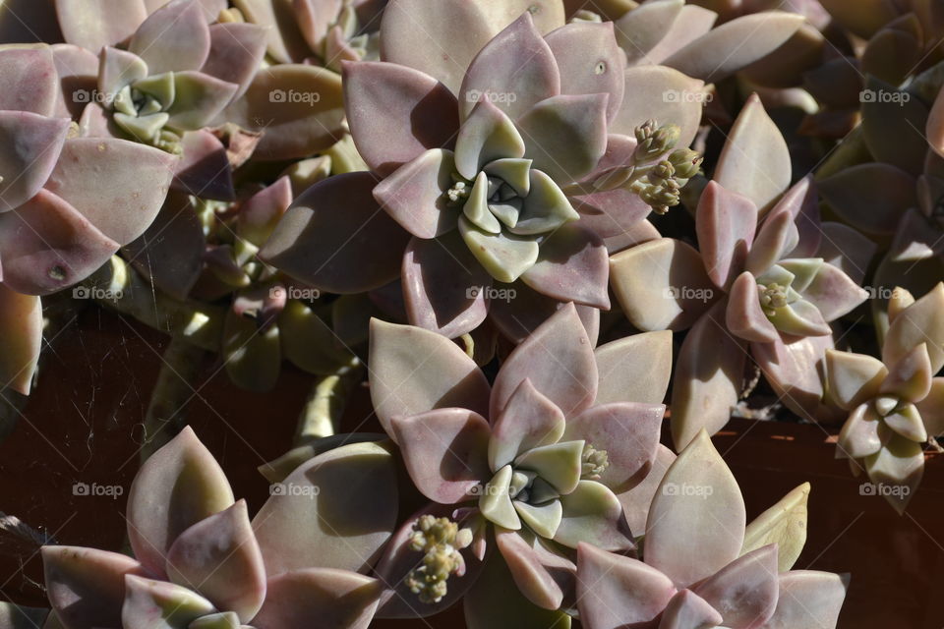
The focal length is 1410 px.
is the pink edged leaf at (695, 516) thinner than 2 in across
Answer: Yes.
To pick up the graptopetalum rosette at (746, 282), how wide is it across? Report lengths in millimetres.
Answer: 75 mm.
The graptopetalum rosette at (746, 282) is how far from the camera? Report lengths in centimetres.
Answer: 39.9 cm.
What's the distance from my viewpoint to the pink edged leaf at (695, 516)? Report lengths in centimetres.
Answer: 36.1 cm.
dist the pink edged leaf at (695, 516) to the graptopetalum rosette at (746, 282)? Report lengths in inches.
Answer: 2.9 in.
